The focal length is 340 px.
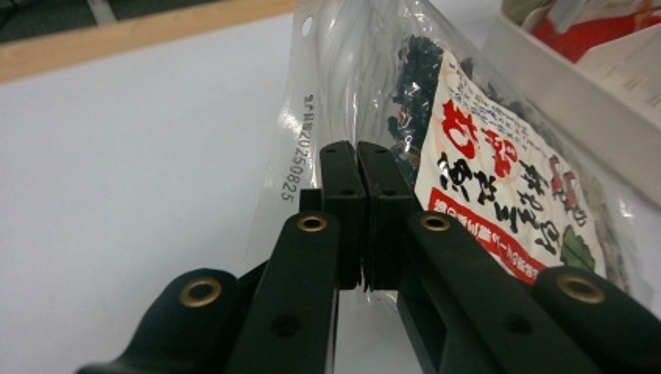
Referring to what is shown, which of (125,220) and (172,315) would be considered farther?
(125,220)

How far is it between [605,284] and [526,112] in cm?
15.9

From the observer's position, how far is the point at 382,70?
159 mm

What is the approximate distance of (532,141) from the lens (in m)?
0.182

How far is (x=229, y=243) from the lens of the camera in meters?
0.195

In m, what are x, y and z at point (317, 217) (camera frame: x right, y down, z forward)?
(-0.003, 0.007, 0.079)

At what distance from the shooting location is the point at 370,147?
115mm

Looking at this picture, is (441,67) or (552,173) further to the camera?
(552,173)

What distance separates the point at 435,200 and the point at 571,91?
0.744 ft

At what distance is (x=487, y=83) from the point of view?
7.09 inches

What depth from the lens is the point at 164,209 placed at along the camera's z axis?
0.201 metres

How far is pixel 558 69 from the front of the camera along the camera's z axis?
264 millimetres

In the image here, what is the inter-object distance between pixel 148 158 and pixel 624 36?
40.3cm

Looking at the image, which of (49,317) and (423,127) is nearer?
(423,127)

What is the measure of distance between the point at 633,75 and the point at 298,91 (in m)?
0.330

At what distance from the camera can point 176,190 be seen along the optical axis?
209 millimetres

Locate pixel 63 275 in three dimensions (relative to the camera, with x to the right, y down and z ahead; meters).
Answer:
(-0.138, 0.045, 0.173)
